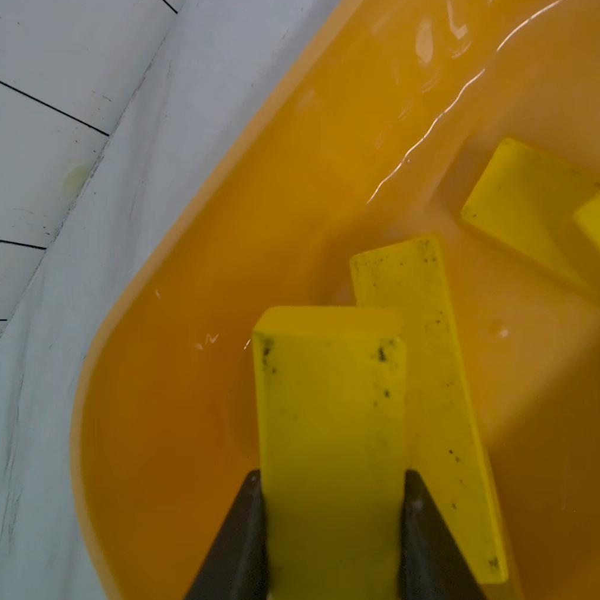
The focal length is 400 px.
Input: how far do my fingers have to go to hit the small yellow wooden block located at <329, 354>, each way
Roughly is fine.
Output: right by 1 millimeter; up by 42 millimeters; back by 5 millimeters
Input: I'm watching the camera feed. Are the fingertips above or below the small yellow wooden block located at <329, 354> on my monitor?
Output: below
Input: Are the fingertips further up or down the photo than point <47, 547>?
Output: up
